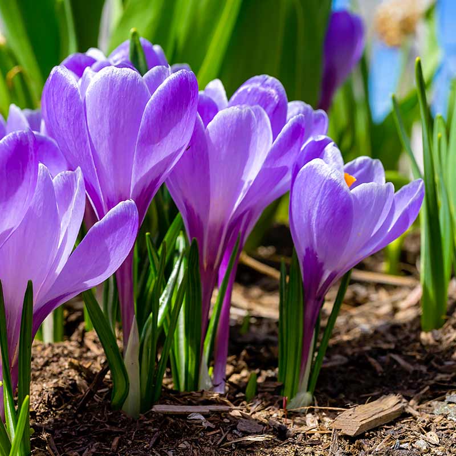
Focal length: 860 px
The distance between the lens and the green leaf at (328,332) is 31.0 cm.
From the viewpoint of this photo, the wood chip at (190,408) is 30.0 cm away.
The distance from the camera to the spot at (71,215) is 26.1 cm.
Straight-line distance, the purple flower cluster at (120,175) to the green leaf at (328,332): 10.0 cm.
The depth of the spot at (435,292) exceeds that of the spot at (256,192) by 7.4 cm.
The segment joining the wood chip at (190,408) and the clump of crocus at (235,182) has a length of 8.1 cm.
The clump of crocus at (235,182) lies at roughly 29.2 cm from the camera.
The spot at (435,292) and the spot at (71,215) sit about 18.9 cm from each other.
